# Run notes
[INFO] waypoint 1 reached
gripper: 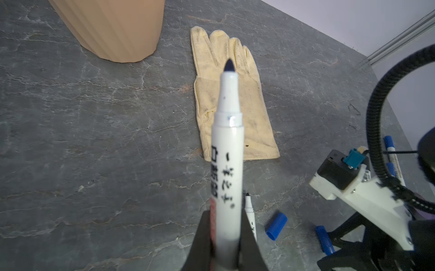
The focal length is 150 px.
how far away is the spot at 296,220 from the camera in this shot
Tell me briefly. Estimated at 23.2 cm.
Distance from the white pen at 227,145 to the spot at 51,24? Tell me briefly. That's roughly 30.7 cm.
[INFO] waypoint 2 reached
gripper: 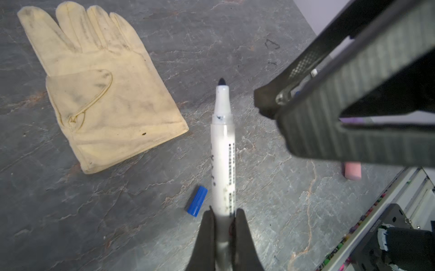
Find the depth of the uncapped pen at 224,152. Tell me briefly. That's 8.0 cm.
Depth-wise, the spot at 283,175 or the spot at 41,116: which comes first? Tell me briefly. The spot at 41,116, I think.
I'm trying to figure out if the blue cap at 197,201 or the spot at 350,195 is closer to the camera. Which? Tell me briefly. That's the blue cap at 197,201.
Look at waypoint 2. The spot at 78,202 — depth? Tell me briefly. Depth: 16.6 cm.
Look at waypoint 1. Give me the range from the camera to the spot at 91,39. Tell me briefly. 17.8 cm or so.
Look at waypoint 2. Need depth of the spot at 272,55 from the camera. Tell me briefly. I'd say 38.3 cm.
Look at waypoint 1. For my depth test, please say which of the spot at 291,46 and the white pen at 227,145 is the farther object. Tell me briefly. The spot at 291,46, by depth.
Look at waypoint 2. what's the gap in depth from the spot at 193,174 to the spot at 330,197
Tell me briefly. 6.9 cm.
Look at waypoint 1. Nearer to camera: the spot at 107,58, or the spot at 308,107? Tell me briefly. Closer: the spot at 107,58
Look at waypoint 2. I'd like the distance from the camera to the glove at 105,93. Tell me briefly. 21.1 cm from the camera.
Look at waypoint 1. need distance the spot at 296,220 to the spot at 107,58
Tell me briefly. They're about 34.6 cm apart.
